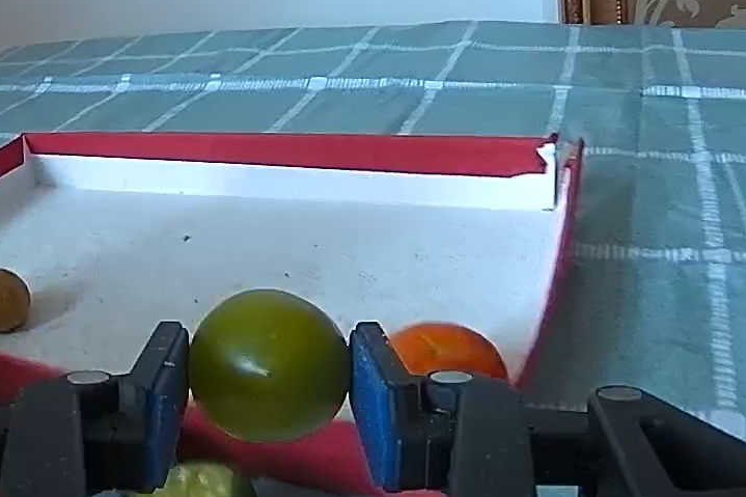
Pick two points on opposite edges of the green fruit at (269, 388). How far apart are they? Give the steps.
Real size ≈ 2.8 cm
Opposite edges: (269, 290), (269, 442)
Size in the image = 442 − 290 = 152 px
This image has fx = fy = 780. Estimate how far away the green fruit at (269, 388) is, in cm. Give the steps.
Distance from the camera = focal length × real size / size in the image = 780 × 2.8 / 152 = 14.4 cm
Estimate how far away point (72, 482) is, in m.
0.070
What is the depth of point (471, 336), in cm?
22.4
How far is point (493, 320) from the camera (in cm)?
28.0
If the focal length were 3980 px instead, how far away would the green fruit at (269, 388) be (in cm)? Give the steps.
Distance from the camera = focal length × real size / size in the image = 3980 × 2.8 / 152 = 73.3 cm
